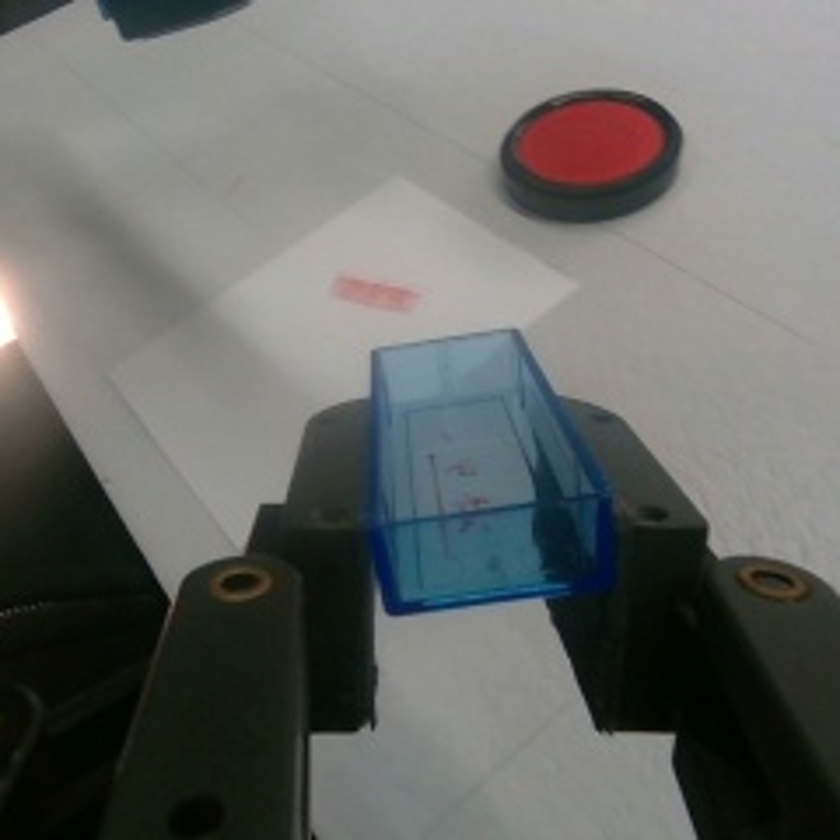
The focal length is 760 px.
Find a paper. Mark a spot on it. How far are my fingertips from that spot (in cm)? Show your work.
Where the fingertips would meet: pixel (450, 463), depth ≈ 11.2 cm
Paper: pixel (400, 274), depth ≈ 28.9 cm
Ahead = object depth − fingertip depth = 28.9 − 11.2 = 17.7 cm
Right of the fingertips ≈ -0.5 cm
Down from the fingertips ≈ -6.1 cm
Total distance = √(ahead² + right² + down²) = √(17.7² + (-0.5)² + (-6.1)²) = 18.7 cm
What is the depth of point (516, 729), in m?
0.185
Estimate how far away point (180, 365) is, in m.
0.284
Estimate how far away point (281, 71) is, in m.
0.401
